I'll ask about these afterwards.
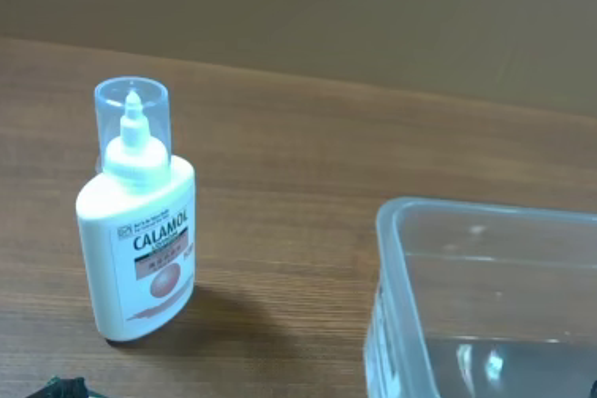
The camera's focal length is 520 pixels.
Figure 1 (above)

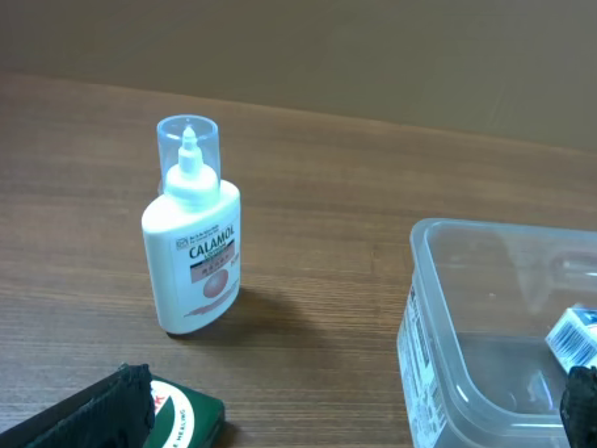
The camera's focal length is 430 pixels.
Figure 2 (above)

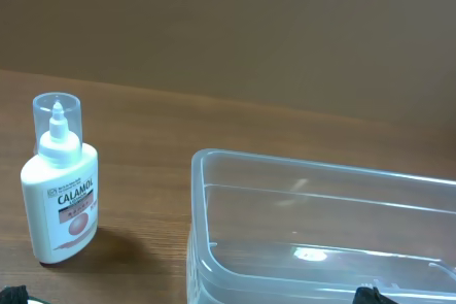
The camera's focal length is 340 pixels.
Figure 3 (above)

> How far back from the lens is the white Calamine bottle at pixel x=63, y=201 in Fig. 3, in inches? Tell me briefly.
About 9.5 inches from the camera.
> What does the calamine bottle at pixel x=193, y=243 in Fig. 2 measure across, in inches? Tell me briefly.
Best guess: 2.1 inches.
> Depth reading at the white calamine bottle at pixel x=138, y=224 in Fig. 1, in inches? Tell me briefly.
Depth: 9.2 inches.
